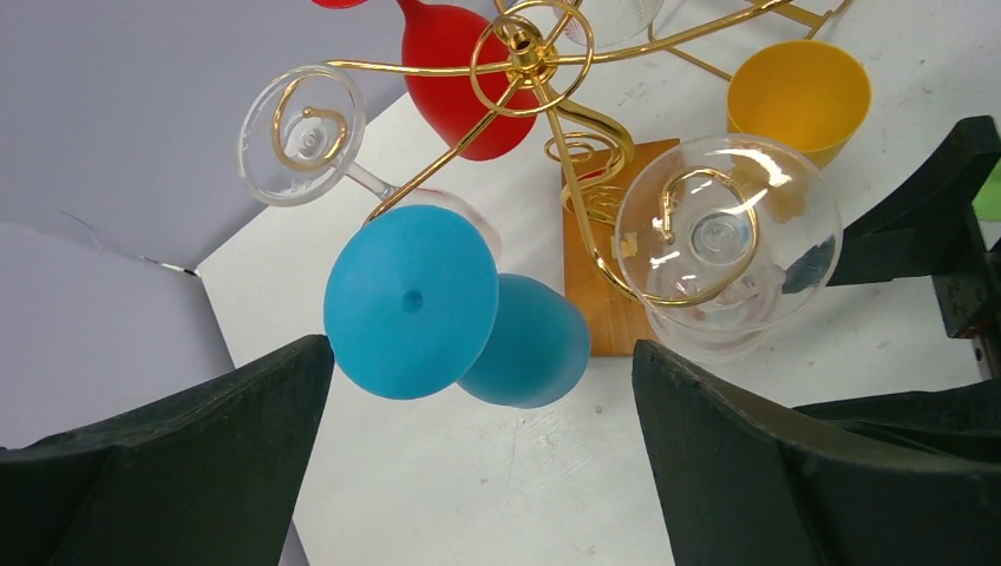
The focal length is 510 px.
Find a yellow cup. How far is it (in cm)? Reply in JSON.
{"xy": [800, 91], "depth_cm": 36.3}
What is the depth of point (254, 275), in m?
0.678
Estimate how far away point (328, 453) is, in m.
0.582
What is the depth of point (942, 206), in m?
0.229
